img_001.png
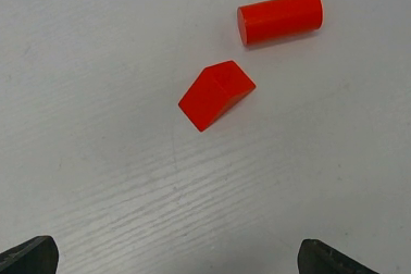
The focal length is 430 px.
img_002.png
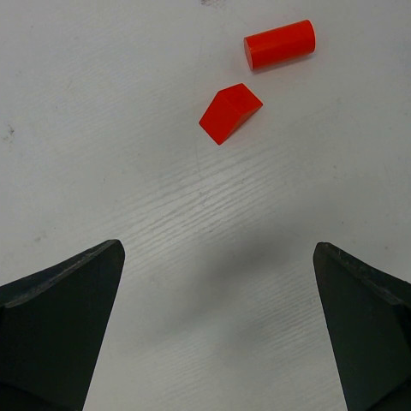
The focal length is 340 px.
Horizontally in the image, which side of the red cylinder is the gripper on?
left
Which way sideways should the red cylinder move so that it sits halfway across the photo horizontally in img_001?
left
